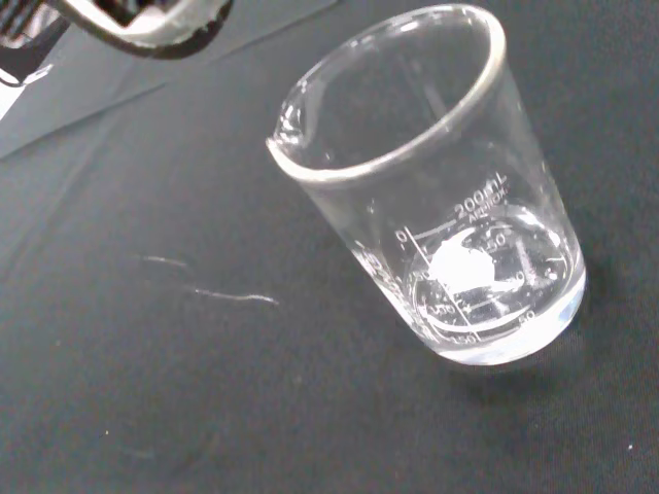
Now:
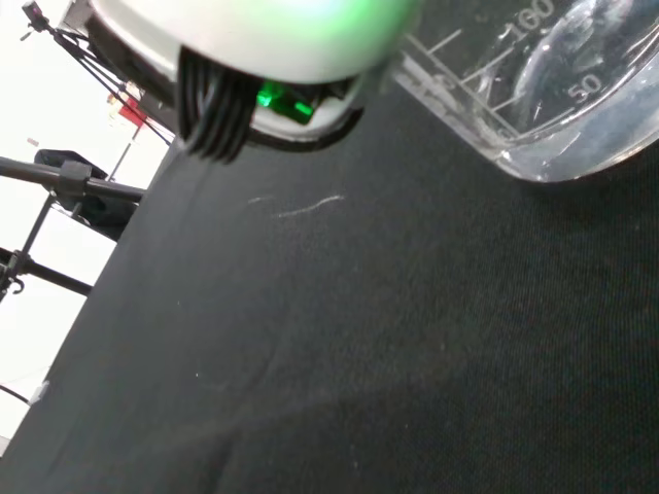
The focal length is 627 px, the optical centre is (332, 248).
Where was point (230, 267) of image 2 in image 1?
[133, 325]
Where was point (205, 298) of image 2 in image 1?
[101, 350]
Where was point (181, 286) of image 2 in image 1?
[58, 323]
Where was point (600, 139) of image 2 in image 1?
[513, 355]
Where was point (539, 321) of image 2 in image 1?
[470, 474]
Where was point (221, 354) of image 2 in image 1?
[139, 419]
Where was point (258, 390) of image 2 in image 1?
[198, 467]
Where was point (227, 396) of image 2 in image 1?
[155, 464]
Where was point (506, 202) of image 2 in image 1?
[439, 370]
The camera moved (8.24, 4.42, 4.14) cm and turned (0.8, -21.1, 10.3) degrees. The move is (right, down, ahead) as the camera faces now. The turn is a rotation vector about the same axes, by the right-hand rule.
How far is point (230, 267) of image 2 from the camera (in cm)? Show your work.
In image 1: (133, 325)
Lens distortion: small
Without the rotation = (133, 325) rotated by (-0.8, 21.1, -10.3) degrees = (386, 343)
Disparity in x = 386 − 230 = 156 px
Pixels from centre = 386 − 332 = 54 px
Depth = (focal length × move right − pixels from centre × move ahead) / disparity = (627 × 8.24 − 54 × 4.14) / 156 = (5166.48 − 223.56) / 156 = 4942.92 / 156 = 31.7 cm
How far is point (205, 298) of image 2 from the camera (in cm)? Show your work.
In image 1: (101, 350)
Lens distortion: small
Without the rotation = (101, 350) rotated by (-0.8, 21.1, -10.3) degrees = (361, 370)
Disparity in x = 361 − 205 = 156 px
Pixels from centre = 361 − 332 = 29 px
Depth = (focal length × move right − pixels from centre × move ahead) / disparity = (627 × 8.24 − 29 × 4.14) / 156 = (5166.48 − 120.06) / 156 = 5046.42 / 156 = 32.3 cm
